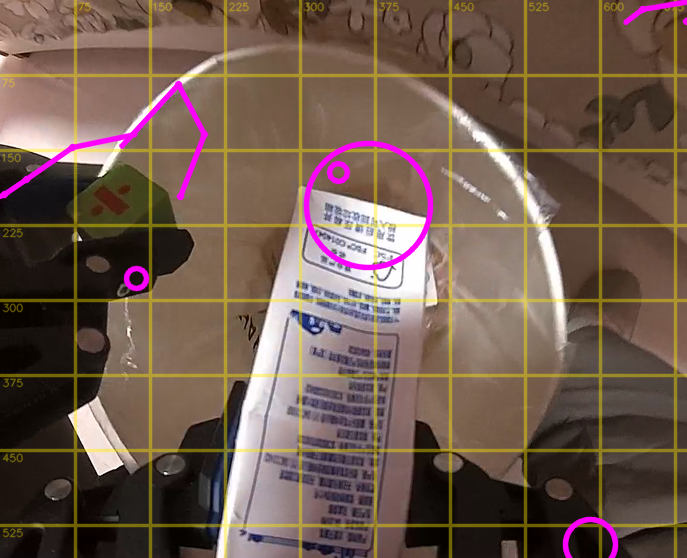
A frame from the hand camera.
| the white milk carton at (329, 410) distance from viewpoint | 75 millimeters |
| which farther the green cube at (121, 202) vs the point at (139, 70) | the point at (139, 70) |
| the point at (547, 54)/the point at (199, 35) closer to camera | the point at (547, 54) |
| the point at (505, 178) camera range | 139 millimeters |
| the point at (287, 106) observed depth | 198 millimeters |
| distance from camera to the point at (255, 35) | 179 millimeters |
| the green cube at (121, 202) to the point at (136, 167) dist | 93 millimeters |
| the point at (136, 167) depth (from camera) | 183 millimeters |
